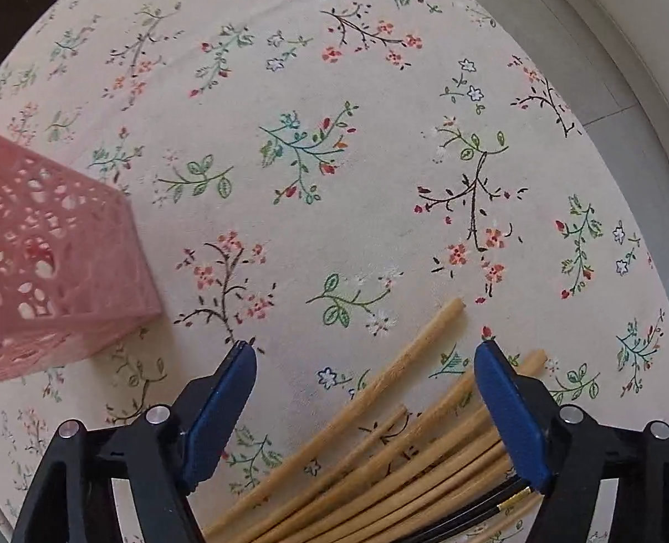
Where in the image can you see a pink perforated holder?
(24, 263)

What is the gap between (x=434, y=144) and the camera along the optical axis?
0.485 ft

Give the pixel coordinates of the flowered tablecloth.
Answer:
(312, 119)

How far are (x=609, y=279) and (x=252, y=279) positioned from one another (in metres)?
0.184

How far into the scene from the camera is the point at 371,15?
5.99 inches

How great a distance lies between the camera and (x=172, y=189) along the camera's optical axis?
15.2 centimetres

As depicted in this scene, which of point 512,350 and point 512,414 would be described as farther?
point 512,350

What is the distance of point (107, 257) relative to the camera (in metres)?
0.121

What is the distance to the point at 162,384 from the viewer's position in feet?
0.491

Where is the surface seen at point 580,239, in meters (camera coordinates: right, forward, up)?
(0.126, 0.143, 0.016)

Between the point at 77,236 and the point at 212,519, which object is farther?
the point at 212,519

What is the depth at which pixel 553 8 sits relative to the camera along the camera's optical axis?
414mm

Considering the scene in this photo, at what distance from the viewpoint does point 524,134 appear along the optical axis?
146 millimetres

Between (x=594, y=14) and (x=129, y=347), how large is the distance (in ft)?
2.713

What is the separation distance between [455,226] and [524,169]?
49mm

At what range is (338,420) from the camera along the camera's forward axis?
0.143 meters

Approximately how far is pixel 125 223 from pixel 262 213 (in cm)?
7.1

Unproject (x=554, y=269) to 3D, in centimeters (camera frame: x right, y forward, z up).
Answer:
(10.7, 14.3, 0.0)
